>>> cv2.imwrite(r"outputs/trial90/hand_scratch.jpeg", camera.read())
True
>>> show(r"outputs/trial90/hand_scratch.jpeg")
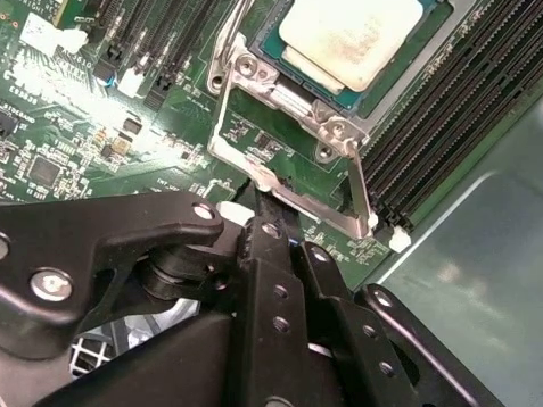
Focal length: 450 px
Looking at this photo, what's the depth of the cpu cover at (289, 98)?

186 millimetres

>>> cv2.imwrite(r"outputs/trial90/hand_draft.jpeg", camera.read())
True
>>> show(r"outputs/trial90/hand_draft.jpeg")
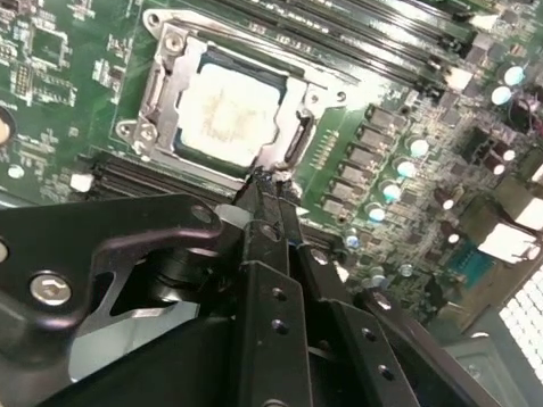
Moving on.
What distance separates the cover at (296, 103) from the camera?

216 millimetres

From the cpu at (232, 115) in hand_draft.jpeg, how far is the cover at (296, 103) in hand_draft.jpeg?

31 millimetres

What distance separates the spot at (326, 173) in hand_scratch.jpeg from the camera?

209 millimetres

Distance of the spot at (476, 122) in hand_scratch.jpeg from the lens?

204 millimetres

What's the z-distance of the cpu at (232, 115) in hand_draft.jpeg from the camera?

218 millimetres

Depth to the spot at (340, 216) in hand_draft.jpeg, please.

253 millimetres

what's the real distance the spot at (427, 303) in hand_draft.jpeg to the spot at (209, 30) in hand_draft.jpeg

199 millimetres

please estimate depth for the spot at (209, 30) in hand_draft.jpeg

205 millimetres

